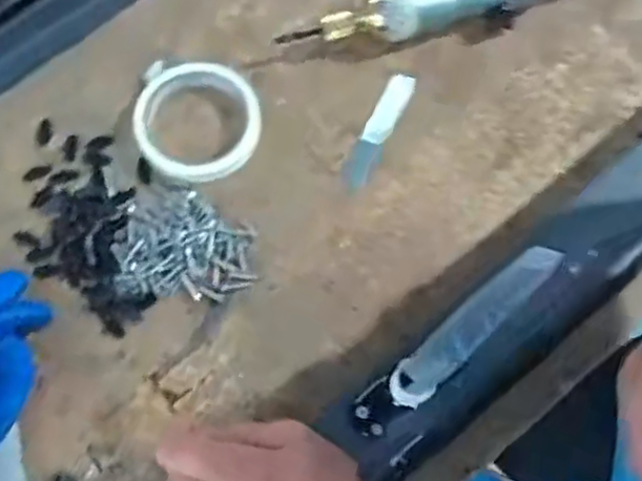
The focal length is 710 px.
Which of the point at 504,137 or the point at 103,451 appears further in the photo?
the point at 504,137

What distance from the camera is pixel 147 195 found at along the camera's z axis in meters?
0.546

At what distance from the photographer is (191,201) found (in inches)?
21.47

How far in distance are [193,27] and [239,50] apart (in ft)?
0.132

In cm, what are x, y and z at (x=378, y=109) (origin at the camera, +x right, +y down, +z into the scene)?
(4.6, -10.4, 57.3)

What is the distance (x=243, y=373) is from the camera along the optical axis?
0.514 m

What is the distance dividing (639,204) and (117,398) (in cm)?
38.9

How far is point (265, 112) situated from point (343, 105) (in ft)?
0.208

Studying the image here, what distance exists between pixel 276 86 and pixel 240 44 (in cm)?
4.8

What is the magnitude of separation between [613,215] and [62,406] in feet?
1.338

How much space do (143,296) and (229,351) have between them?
76 millimetres

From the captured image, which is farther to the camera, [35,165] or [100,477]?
[35,165]

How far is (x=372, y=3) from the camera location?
567mm

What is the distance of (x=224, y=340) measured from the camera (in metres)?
0.519

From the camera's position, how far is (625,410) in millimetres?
376

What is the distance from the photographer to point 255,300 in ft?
1.728

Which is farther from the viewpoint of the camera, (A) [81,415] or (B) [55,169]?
(B) [55,169]

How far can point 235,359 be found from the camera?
0.516 m

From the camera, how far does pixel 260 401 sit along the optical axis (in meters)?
0.510

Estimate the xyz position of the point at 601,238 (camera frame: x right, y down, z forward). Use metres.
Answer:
(0.192, -0.001, 0.488)

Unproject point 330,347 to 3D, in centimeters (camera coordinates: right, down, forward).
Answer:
(0.7, 7.9, 52.5)
